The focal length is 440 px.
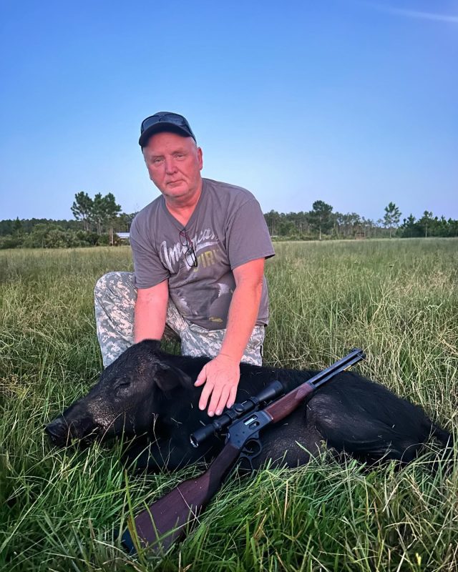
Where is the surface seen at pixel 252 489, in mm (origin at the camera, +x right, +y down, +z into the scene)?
(100, 873, 1896)

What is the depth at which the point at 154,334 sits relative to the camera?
3367 mm

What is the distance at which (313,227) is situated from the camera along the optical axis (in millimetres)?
70250

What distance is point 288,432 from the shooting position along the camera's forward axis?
2.43m

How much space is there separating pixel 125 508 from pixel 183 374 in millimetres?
769

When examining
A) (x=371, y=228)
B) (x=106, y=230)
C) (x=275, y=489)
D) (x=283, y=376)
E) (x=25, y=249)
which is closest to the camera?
(x=275, y=489)

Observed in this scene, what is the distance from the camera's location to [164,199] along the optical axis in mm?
3369

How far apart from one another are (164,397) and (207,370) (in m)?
0.36

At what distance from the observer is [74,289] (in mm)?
6102

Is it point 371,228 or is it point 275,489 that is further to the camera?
point 371,228

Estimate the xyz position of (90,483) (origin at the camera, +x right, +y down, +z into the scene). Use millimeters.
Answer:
(-629, 898, 2008)

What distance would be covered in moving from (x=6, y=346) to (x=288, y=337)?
249 cm

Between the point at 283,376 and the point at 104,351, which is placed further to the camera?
the point at 104,351

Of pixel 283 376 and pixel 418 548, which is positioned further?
pixel 283 376

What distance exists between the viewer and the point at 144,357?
8.66 feet

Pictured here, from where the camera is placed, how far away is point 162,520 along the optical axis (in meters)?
1.71

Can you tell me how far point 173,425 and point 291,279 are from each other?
4058 millimetres

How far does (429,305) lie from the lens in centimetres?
434

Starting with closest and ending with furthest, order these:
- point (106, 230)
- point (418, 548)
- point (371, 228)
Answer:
point (418, 548), point (106, 230), point (371, 228)

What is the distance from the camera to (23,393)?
2.83 m

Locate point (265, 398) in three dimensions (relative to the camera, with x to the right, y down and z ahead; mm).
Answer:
(204, 624, 2449)

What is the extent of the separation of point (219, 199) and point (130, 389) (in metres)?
1.47

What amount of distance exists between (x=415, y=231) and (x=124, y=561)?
53.1 metres
